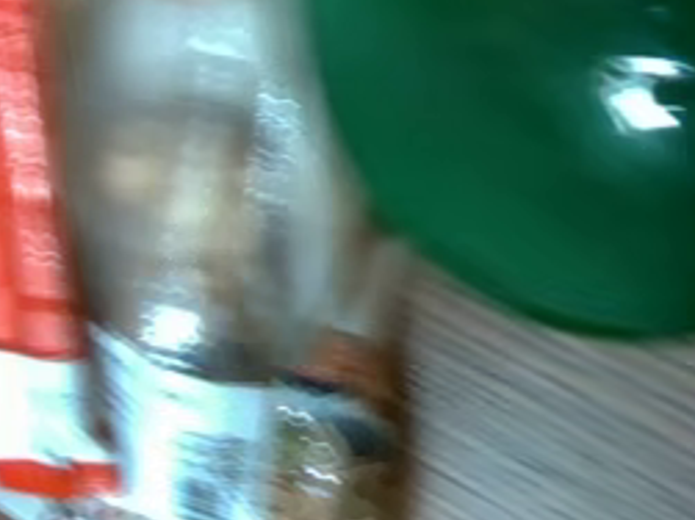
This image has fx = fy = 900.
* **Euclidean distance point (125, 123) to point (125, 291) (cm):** 3
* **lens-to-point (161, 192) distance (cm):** 17
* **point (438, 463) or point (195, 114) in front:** point (195, 114)
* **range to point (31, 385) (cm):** 18
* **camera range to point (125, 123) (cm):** 17
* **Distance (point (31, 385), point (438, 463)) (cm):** 9
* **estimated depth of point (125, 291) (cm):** 17
